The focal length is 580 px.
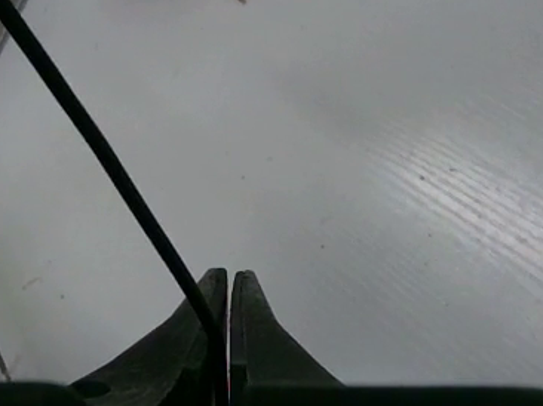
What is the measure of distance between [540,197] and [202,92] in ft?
0.737

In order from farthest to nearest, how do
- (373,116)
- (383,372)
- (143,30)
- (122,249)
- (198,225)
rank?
(143,30), (122,249), (198,225), (373,116), (383,372)

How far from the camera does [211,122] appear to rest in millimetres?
371

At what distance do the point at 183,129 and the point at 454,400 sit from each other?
14.38 inches

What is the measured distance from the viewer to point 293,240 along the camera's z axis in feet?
1.009

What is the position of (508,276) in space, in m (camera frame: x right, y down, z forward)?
(0.095, 0.030, 0.236)

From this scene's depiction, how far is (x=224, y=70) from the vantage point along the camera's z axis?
376 millimetres

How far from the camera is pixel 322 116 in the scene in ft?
1.037

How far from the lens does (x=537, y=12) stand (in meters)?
0.256

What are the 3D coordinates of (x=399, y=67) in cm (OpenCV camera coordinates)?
(6.4, -6.8, 29.3)

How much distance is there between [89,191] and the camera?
437 mm

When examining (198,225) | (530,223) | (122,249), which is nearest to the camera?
(530,223)

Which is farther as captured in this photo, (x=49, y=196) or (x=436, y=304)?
(x=49, y=196)

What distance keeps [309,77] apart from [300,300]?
4.90 inches

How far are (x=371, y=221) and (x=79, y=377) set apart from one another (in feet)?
0.776

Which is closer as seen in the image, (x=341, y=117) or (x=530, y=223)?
(x=530, y=223)

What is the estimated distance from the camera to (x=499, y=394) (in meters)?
0.034

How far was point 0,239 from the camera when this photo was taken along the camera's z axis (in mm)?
506

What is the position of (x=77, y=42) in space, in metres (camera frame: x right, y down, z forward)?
(-0.170, -0.141, 0.507)

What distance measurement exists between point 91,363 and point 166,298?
8.0 centimetres

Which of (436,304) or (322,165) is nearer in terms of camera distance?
(436,304)

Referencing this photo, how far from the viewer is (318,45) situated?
33.1 centimetres

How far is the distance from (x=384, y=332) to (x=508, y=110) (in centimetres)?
11.1
